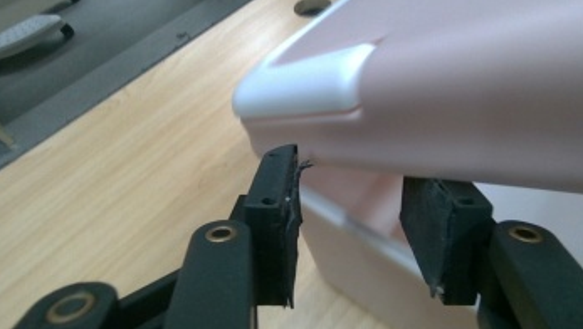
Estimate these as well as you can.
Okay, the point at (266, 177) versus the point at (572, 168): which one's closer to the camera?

Looks like the point at (572, 168).

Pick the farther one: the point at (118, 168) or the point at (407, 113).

My answer is the point at (118, 168).

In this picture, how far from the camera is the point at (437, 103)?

The camera is 6.8 cm from the point at (437, 103).

